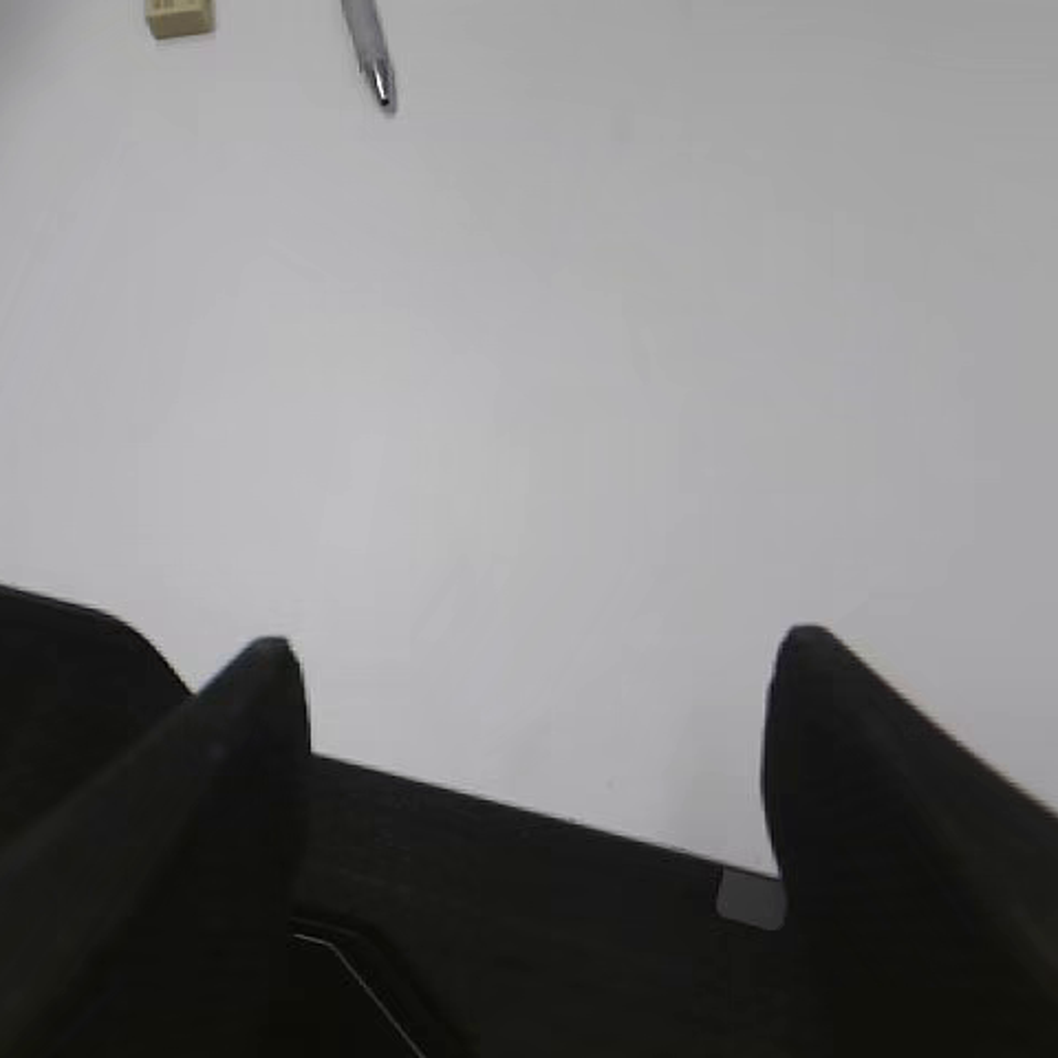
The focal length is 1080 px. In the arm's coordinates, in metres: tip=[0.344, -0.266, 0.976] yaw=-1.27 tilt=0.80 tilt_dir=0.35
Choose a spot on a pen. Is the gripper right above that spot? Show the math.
Pen: pixel (366, 34)
Where the gripper would land: (565, 828)
Gap right in the picture: about -0.068 m
Gap up in the picture: about 0.274 m
Picture right, in the arm's axes = (cos(yaw), sin(yaw)) = (cos(-1.27), sin(-1.27)) = (0.296, -0.955)
Picture up, in the arm's axes = (-sin(yaw), cos(yaw)) = (0.955, 0.296)
Move = gap right * picture right + gap up * picture up = -0.068 * (0.296, -0.955) + 0.274 * (0.955, 0.296) = (0.242, 0.146) m
Goal = tip + move = (0.344, -0.266) + (0.242, 0.146) = (0.586, -0.120) m
Distance to move = sqrt(0.242^2 + 0.146^2) = 0.283 m
Lined up (within 0.02 m)? 0.283 >= 0.02, so no
